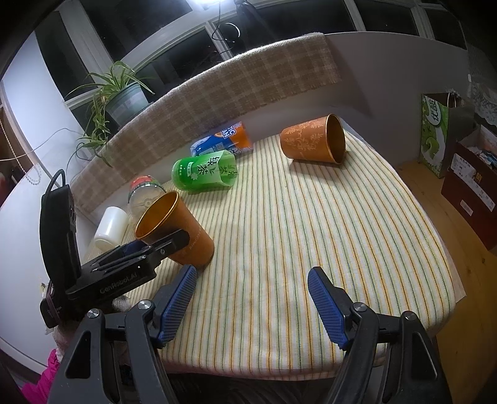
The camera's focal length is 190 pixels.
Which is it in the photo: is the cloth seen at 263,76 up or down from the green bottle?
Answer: Up
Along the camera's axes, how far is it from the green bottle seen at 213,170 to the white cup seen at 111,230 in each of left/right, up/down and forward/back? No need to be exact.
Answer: Left: 26 centimeters, down: 11 centimeters, forward: 6 centimeters
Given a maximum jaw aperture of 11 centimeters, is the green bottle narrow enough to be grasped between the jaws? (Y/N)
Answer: Y
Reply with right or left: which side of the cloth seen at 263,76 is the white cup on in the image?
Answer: Left
